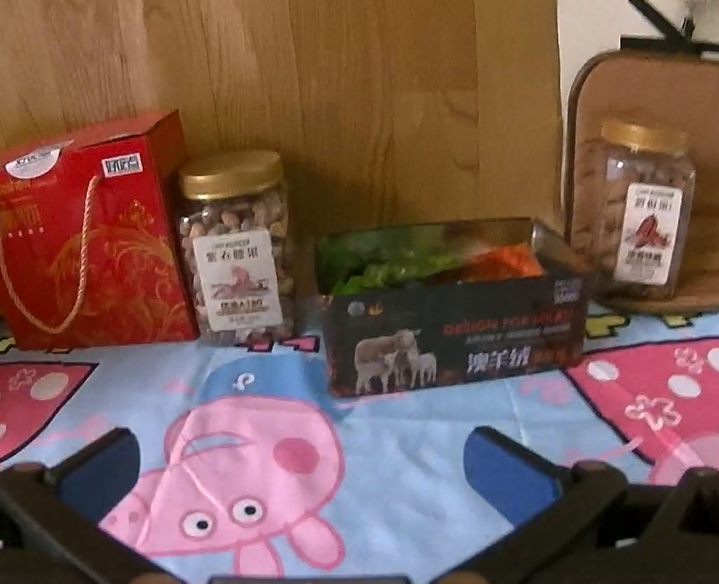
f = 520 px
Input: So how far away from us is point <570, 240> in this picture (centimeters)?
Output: 53.7 centimeters.
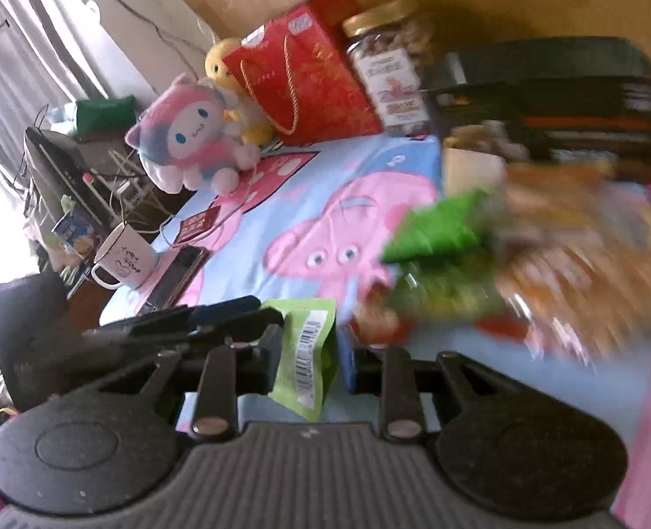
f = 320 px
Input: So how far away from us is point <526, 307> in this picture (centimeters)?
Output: 13.5 centimeters.
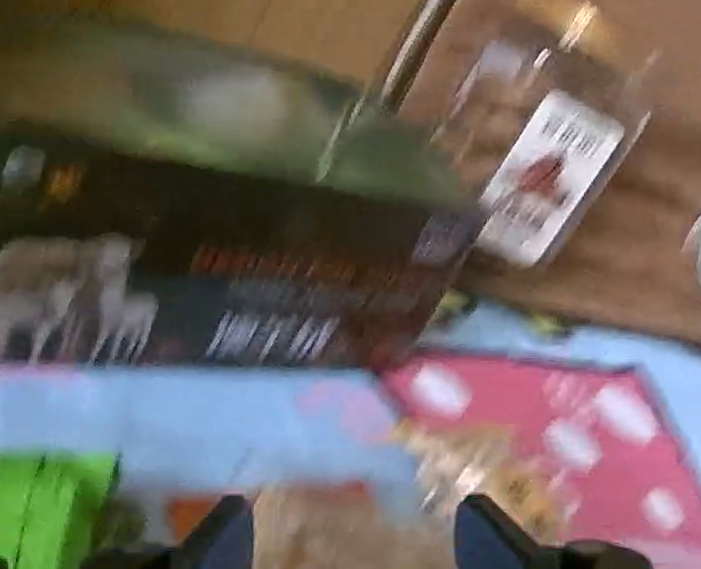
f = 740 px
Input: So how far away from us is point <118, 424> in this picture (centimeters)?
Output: 22.2 centimeters.
